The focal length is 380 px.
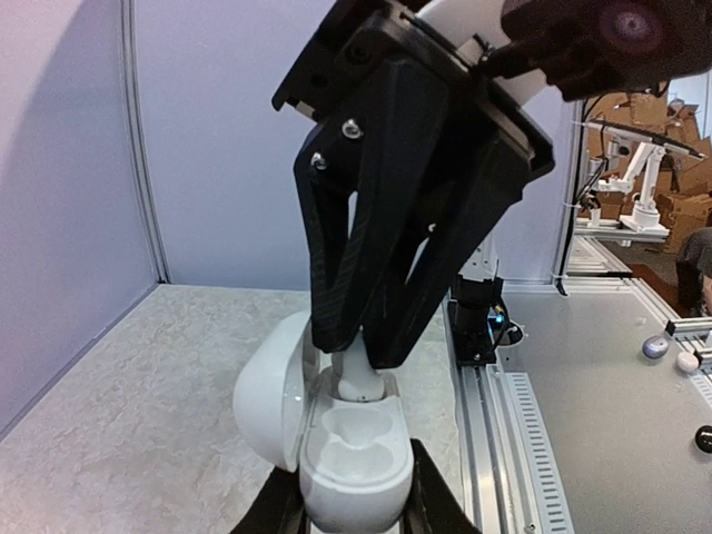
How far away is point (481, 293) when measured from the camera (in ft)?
1.976

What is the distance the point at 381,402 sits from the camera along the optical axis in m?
0.093

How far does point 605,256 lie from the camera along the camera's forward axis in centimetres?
95.6

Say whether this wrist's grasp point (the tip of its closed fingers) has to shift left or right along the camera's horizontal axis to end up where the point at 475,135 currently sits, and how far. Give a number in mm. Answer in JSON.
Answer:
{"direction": "right", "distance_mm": 38}

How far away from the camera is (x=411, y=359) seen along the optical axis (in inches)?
24.27

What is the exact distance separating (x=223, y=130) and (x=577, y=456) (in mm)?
906

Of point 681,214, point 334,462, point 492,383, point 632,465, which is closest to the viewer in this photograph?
point 334,462

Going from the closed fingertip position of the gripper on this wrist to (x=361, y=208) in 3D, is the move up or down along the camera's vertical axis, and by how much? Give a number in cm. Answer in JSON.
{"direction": "up", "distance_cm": 6.6}

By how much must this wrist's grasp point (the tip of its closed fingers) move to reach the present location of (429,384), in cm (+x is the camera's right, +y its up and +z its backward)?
(12.0, -13.9, -46.7)

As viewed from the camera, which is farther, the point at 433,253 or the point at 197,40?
the point at 197,40

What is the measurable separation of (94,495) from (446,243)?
0.537 m

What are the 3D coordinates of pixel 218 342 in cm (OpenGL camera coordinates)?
(-25.5, -15.4, -67.6)

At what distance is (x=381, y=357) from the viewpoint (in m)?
0.099

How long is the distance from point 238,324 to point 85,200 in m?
0.437

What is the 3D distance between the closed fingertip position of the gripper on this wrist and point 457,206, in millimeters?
74

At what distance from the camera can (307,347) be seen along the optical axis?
0.097 metres

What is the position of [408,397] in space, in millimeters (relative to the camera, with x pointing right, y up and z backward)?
(83, -204, -535)

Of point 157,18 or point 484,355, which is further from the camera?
point 157,18

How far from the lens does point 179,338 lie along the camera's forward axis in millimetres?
686

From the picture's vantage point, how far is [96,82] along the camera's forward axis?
650mm

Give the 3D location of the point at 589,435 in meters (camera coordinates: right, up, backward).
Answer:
(0.333, -0.246, -0.423)

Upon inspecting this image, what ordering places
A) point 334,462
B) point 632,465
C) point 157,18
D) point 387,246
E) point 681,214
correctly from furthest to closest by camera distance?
1. point 681,214
2. point 157,18
3. point 632,465
4. point 387,246
5. point 334,462

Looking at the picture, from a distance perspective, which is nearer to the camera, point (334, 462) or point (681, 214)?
point (334, 462)

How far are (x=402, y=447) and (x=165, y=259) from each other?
1027 millimetres

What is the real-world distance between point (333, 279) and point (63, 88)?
2.686ft

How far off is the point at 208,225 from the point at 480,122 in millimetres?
881

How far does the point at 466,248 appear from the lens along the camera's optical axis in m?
0.102
